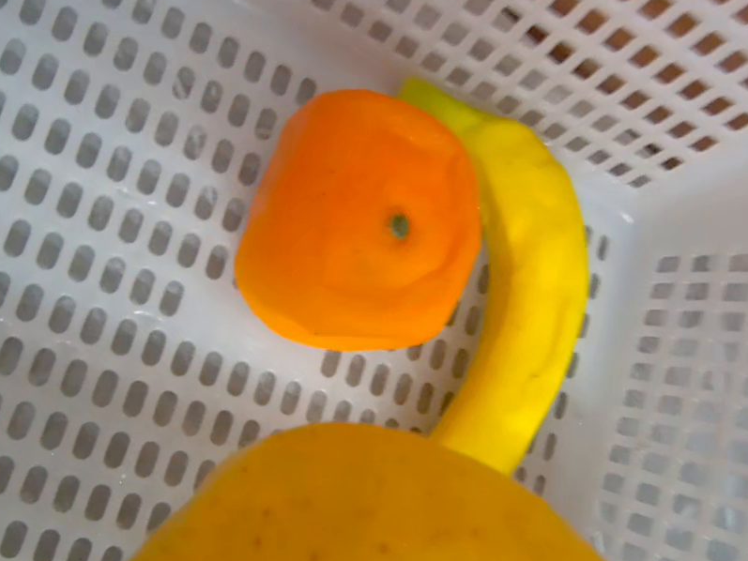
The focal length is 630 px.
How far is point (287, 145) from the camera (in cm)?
17.6
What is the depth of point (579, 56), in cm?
20.2
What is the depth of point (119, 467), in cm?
19.7
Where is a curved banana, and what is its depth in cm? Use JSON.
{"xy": [535, 237], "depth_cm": 20.9}
